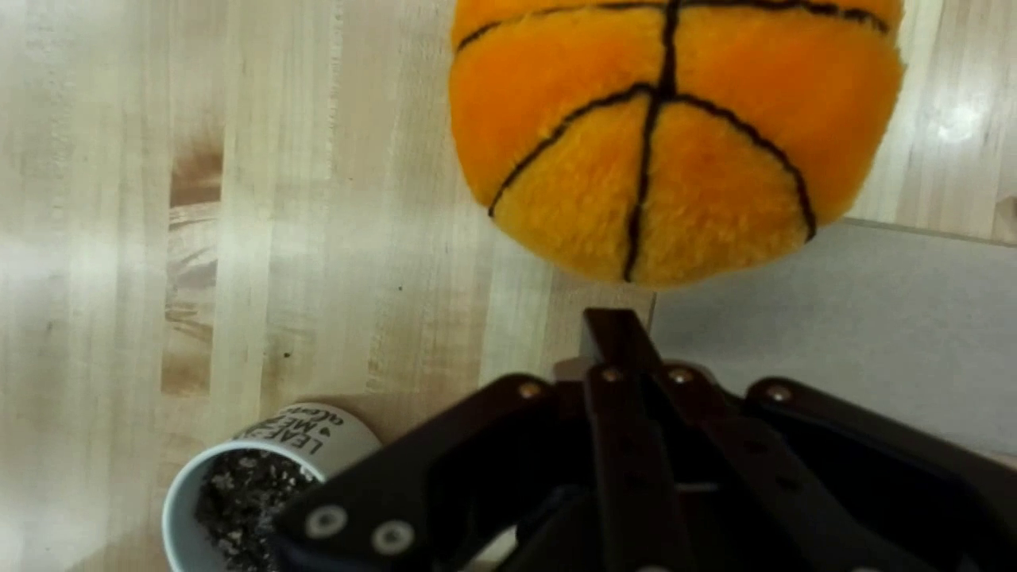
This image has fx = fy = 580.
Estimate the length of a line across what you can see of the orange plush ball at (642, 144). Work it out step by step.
True size ≈ 12.0 cm
Edge pixels: (455, 144), (879, 144)
Apparent size = 879 - 455 = 424 px
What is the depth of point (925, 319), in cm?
22.9
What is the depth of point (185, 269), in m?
0.280
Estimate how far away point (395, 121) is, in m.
0.257
